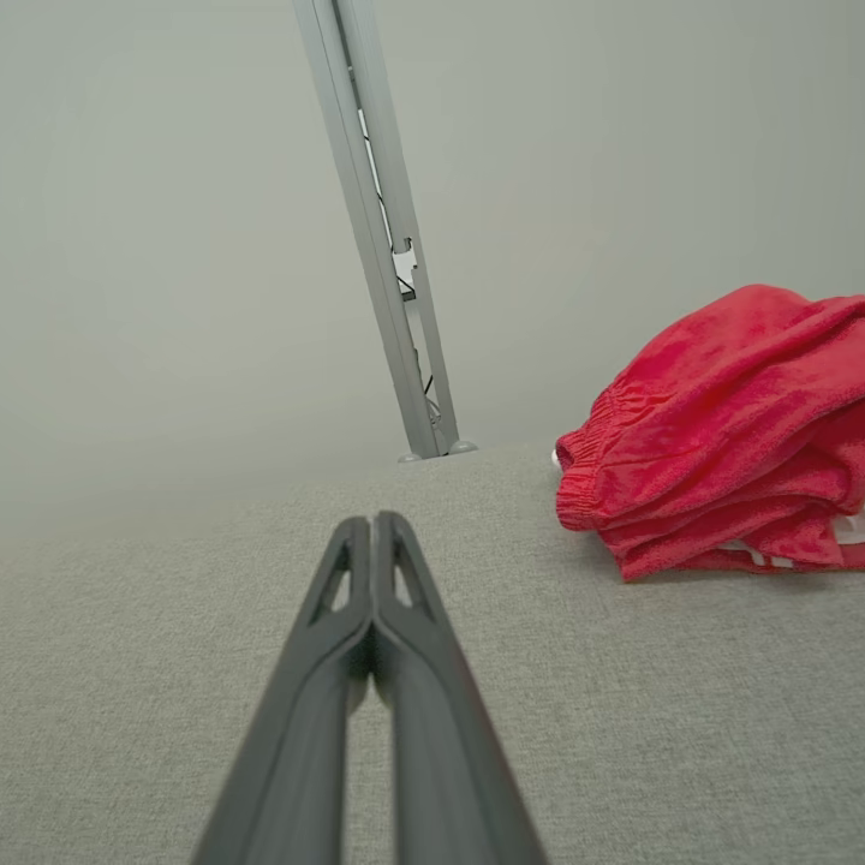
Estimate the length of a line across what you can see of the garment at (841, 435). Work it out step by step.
Actual span ≈ 11.9 cm
Opposite edges: (837, 297), (845, 568)
Span in the image = sqrt((845 - 837)^2 + (568 - 297)^2) = 271 px
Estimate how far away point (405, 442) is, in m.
0.792
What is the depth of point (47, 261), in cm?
72.2
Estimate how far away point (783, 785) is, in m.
0.184
